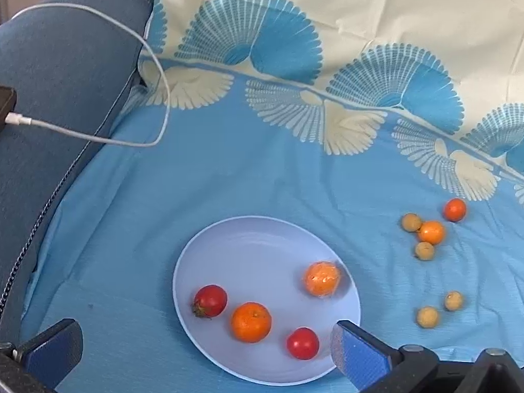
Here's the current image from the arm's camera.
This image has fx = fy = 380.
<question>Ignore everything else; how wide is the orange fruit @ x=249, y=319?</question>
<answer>0.037 m.</answer>
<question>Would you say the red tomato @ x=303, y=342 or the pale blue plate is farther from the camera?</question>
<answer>The pale blue plate.</answer>
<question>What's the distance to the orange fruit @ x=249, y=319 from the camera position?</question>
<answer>0.334 m.</answer>
